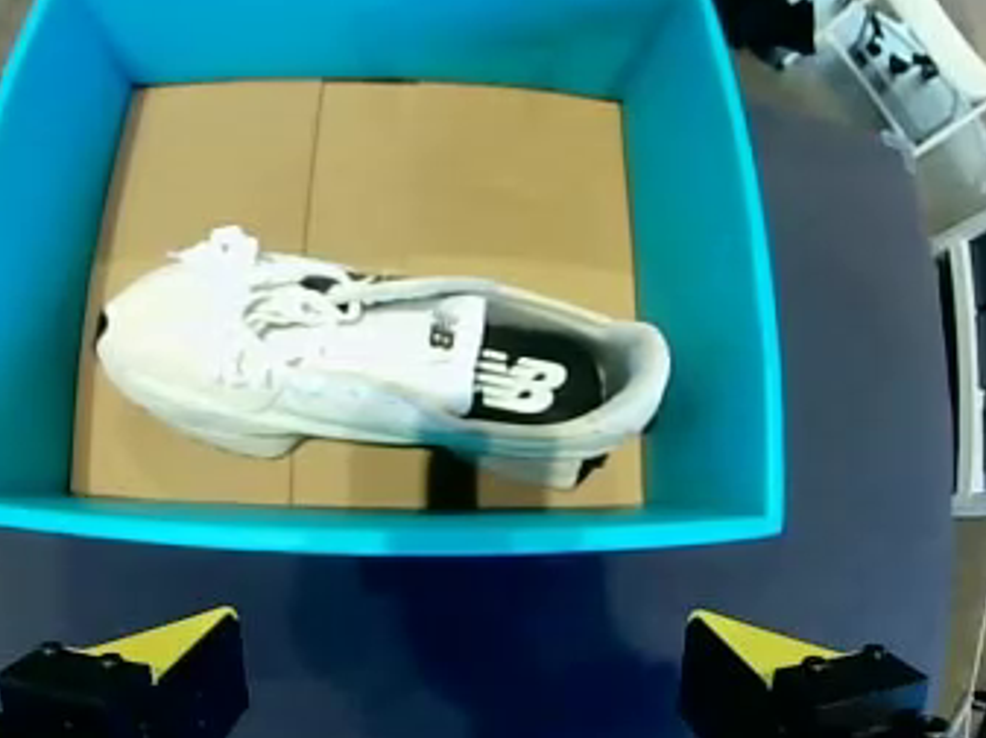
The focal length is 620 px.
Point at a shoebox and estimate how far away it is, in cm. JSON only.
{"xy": [381, 57], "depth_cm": 35.6}
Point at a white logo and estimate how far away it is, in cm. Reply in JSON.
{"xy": [525, 382], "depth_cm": 32.1}
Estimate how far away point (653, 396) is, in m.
0.252
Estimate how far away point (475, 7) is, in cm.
31.0
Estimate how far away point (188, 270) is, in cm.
27.5
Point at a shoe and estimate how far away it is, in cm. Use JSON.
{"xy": [253, 349], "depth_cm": 26.4}
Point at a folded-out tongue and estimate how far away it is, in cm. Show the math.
Location: (419, 349)
Endpoints: (328, 334), (475, 356)
Span in pixels = √((475 − 328)² + (356 − 334)²) = 149 px
Actual span ≈ 6.5 cm
Depth = focal length × actual span ÷ span in pixels = 620 × 6.5 ÷ 149 = 27.0 cm
